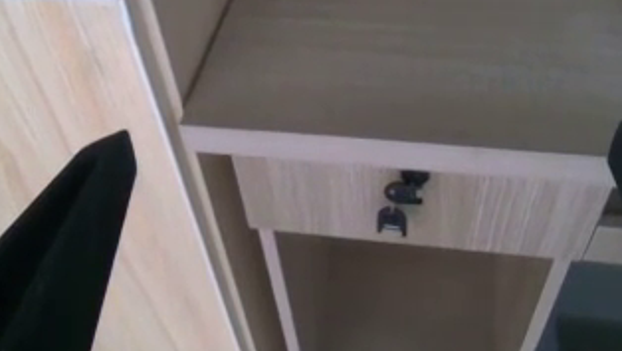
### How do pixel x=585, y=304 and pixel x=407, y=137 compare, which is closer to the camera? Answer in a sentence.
Pixel x=407, y=137 is closer to the camera.

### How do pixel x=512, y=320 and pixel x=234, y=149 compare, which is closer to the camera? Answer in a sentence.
Pixel x=234, y=149 is closer to the camera.

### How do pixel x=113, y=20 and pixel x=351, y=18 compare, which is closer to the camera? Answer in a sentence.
Pixel x=113, y=20 is closer to the camera.

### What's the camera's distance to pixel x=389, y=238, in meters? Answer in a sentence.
It's 0.54 metres away.

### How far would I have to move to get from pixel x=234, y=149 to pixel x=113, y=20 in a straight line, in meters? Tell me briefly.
Estimated: 0.12 metres.

